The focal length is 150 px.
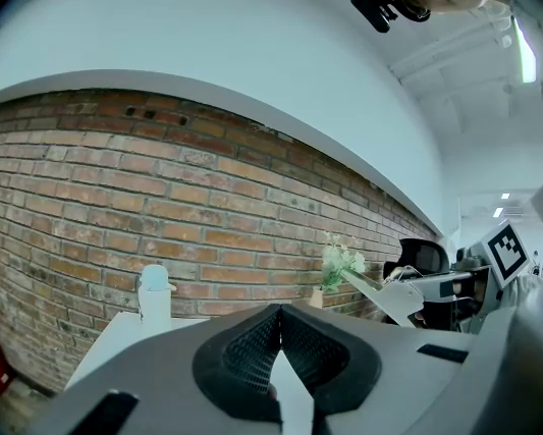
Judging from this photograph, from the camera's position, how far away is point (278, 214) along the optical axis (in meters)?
0.549

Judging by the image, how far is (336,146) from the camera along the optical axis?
0.528m

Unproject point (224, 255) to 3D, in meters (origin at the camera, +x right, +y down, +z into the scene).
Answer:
(-0.148, 0.117, 0.465)

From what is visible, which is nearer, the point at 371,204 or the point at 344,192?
the point at 344,192

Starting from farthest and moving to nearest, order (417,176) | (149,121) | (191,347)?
(417,176), (149,121), (191,347)

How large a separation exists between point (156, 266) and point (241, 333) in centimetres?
38.2

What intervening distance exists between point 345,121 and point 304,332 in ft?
2.300

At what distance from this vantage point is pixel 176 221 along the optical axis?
1.354 ft

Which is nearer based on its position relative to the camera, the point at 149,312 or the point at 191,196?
the point at 149,312

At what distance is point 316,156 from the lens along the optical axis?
0.634 meters

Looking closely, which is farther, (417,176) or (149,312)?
(417,176)

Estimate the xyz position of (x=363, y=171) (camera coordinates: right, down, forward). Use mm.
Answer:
(433, -225, 657)

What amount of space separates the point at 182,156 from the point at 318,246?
592mm

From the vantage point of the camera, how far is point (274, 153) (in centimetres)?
55.3

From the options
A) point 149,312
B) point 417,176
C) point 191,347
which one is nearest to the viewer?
point 191,347

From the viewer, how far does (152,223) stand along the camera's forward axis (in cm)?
38.3

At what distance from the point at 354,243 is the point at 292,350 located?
30.01 inches

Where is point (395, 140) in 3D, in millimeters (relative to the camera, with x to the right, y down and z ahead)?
(755, -494, 742)

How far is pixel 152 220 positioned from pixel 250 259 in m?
0.324

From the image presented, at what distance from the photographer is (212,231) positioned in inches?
17.89

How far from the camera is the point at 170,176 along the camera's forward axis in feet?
1.346

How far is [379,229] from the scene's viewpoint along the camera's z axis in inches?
32.59

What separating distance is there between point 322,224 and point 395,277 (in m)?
0.472
